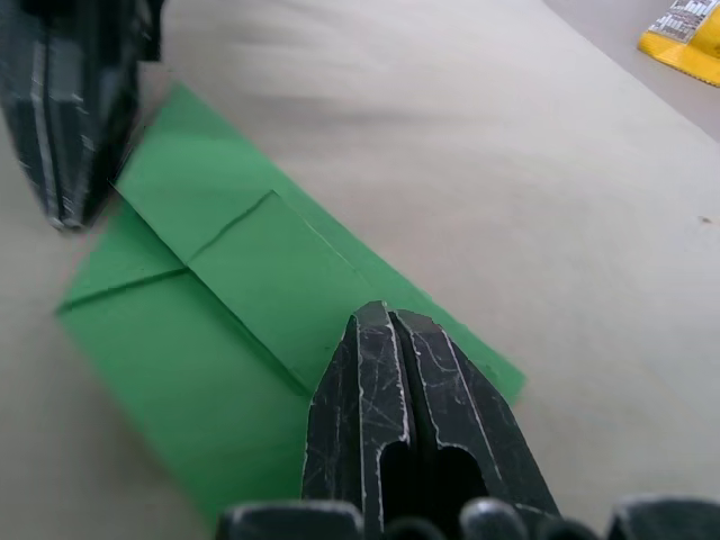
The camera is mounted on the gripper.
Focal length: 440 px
As far as I can tell, point <37, 366> is 0.087m from the camera.
Point <548, 218> sits 0.149m from the camera.
The photo places point <627, 105> at a depth of 0.227m.
Measured from the camera, point <236, 344> is 0.098m away.
In camera coordinates, point <171, 82> has a depth of 0.154m.
